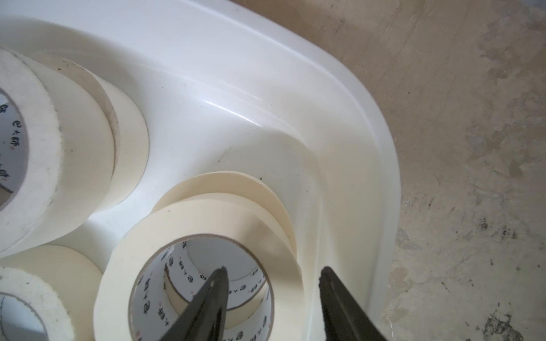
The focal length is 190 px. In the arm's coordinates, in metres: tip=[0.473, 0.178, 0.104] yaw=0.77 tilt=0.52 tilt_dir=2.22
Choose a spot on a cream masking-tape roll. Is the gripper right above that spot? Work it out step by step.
Cream masking-tape roll: at (50, 280)
Where the gripper would land: (271, 270)
Error right in the image ≈ -0.159 m
Error up in the image ≈ -0.024 m
Image right, in the arm's axes = (cos(yaw), sin(yaw)) = (cos(0.77), sin(0.77)) = (0.718, 0.696)
Image up, in the arm's axes = (-sin(yaw), cos(yaw)) = (-0.696, 0.718)
Move = error right × image right + error up × image up = -0.159 × (0.718, 0.696) + (-0.024) × (-0.696, 0.718) = (-0.097, -0.128) m
Goal = tip + move = (0.473, 0.178) + (-0.097, -0.128) = (0.376, 0.050) m
Distance to move = √((-0.097)² + (-0.128)²) = 0.161 m
Lined up (within 0.02 m)? 0.161 ≥ 0.02, so no
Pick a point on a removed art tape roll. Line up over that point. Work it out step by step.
Removed art tape roll: at (122, 112)
Where the gripper would land: (271, 270)
Error right in the image ≈ -0.112 m
Error up in the image ≈ 0.092 m
Image right, in the arm's axes = (cos(yaw), sin(yaw)) = (cos(0.77), sin(0.77)) = (0.718, 0.696)
Image up, in the arm's axes = (-sin(yaw), cos(yaw)) = (-0.696, 0.718)
Move = error right × image right + error up × image up = -0.112 × (0.718, 0.696) + 0.092 × (-0.696, 0.718) = (-0.144, -0.012) m
Goal = tip + move = (0.473, 0.178) + (-0.144, -0.012) = (0.329, 0.166) m
Distance to move = √((-0.144)² + (-0.012)²) = 0.144 m
Lined up to begin with (within 0.02 m)? 0.144 ≥ 0.02, so no
